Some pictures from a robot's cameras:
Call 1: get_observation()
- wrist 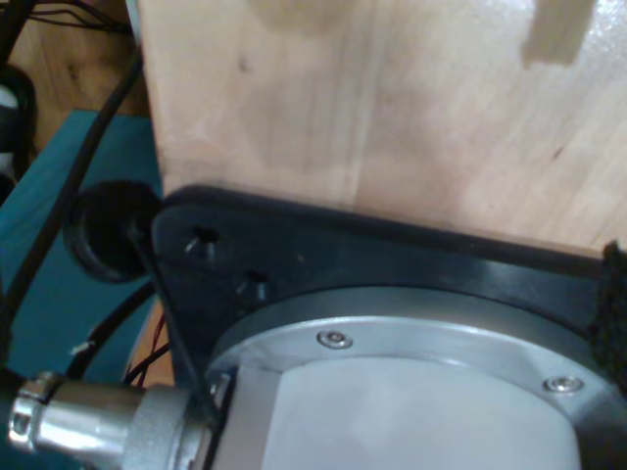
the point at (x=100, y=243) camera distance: 5 inches
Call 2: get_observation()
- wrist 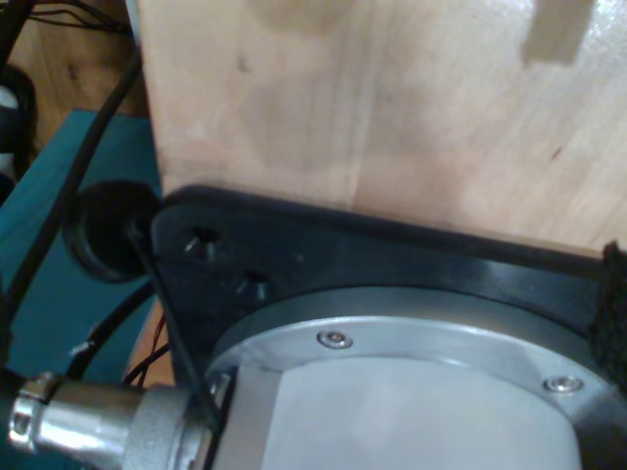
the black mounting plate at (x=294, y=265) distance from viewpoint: 5 inches
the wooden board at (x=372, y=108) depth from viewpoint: 4 inches
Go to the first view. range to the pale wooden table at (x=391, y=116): 4 inches
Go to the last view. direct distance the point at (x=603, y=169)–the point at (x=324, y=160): 2 inches
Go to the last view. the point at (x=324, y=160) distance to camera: 4 inches
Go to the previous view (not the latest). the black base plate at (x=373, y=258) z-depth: 5 inches
